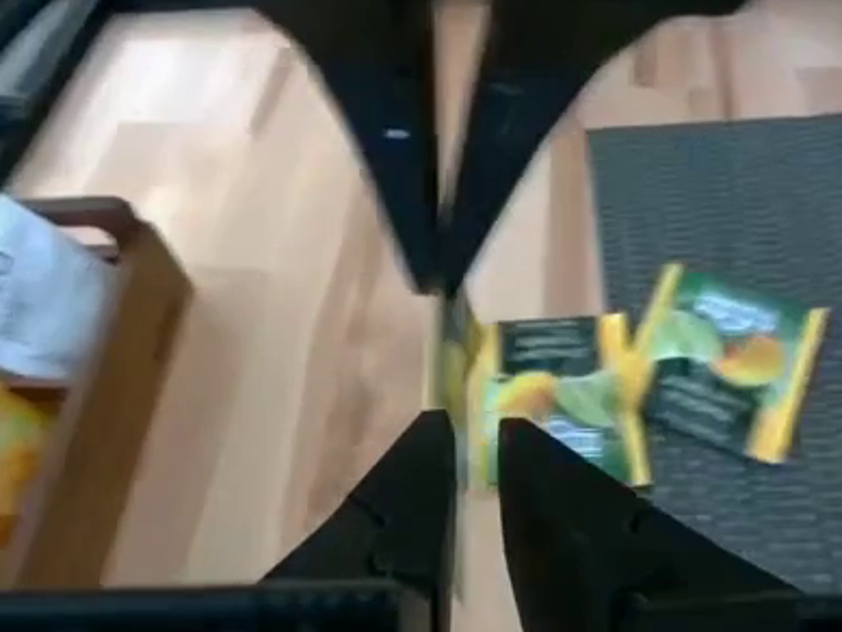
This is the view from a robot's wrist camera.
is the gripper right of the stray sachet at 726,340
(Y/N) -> N
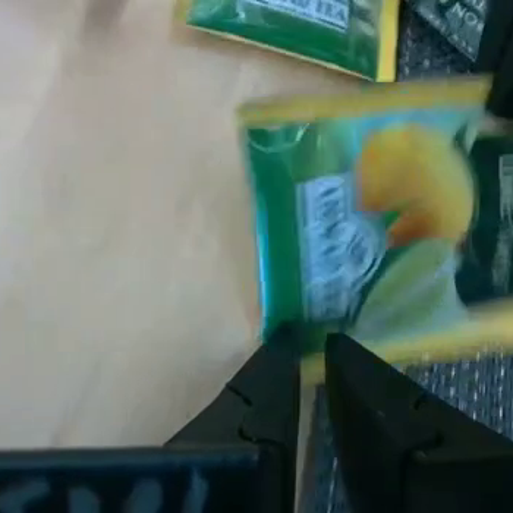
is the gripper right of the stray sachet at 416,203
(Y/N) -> N
